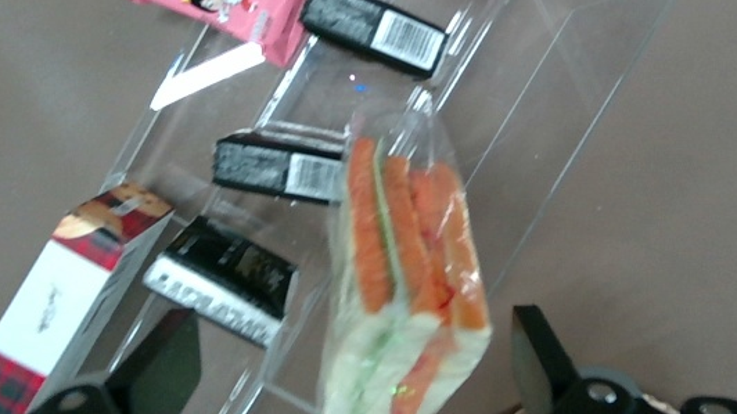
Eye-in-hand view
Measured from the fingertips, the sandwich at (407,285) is 2 centimetres away.
